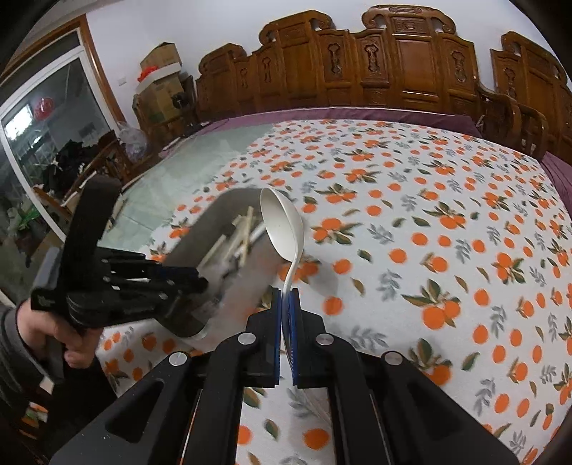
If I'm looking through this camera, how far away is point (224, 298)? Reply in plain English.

It's roughly 184mm from the lens.

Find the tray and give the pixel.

(229, 195)

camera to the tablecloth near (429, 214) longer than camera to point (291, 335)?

yes

